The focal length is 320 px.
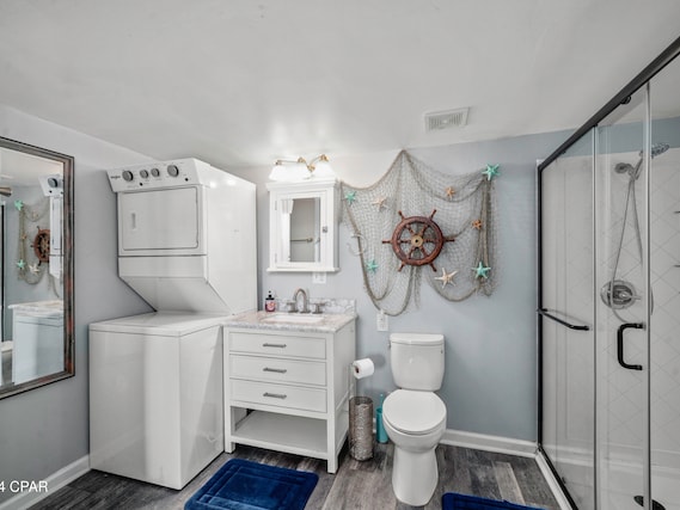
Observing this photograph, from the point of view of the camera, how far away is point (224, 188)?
7.72 ft

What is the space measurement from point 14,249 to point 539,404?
3.37 m

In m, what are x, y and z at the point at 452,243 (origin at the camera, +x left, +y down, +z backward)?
(-0.84, -0.09, -2.35)

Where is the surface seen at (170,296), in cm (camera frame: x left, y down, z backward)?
(128, 32, -241)

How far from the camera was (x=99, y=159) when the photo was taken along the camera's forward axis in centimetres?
222

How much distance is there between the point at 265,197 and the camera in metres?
2.82

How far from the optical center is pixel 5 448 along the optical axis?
169 cm

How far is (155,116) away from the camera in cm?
191

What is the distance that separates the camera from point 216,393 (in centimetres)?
219

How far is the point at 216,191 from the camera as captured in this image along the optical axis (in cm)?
228

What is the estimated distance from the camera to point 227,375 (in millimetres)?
2224

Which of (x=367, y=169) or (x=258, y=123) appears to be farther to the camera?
(x=367, y=169)

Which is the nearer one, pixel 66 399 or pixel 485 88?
pixel 485 88

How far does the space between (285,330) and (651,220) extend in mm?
1930

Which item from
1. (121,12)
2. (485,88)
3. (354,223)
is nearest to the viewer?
(121,12)

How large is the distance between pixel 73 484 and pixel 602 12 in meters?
3.51

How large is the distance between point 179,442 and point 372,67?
2283 mm

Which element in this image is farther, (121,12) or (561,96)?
(561,96)

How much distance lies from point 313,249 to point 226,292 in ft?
2.48

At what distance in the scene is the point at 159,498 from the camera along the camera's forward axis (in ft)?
5.99

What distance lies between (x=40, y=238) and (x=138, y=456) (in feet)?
4.69

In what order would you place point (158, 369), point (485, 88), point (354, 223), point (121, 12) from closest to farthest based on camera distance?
point (121, 12), point (485, 88), point (158, 369), point (354, 223)

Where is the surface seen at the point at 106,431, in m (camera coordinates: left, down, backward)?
(1.48, 1.12, -2.03)
